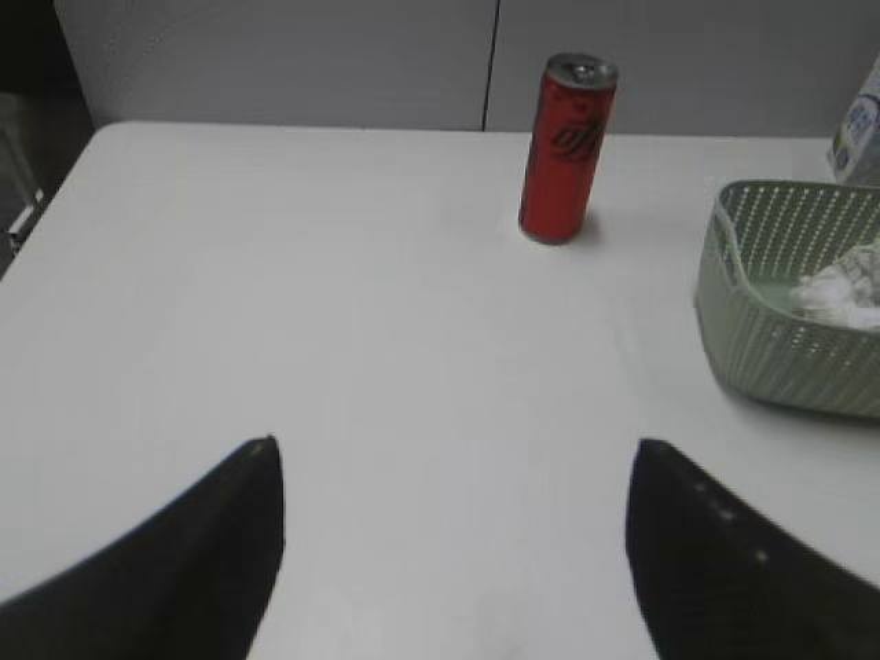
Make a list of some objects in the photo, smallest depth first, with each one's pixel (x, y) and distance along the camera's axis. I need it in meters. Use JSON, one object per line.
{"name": "red soda can", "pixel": [576, 92], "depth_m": 0.466}
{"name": "green plastic basket", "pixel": [763, 235], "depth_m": 0.517}

